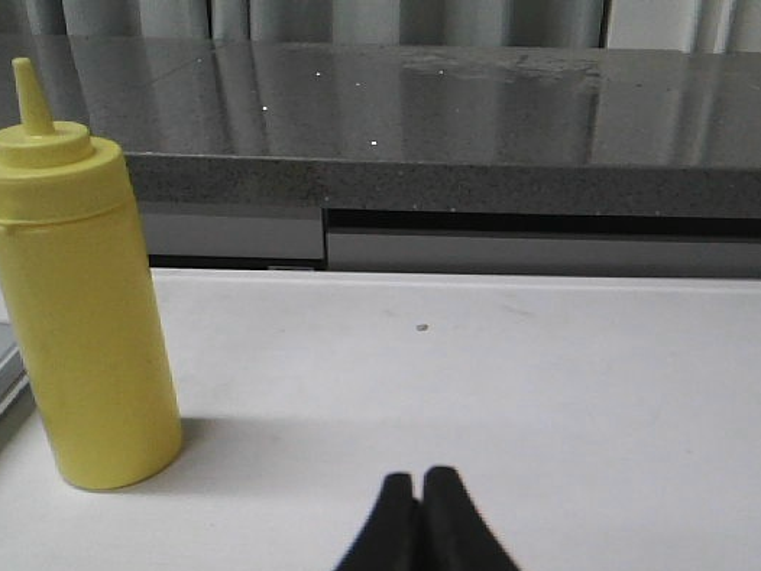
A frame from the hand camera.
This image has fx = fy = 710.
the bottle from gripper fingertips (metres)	0.24
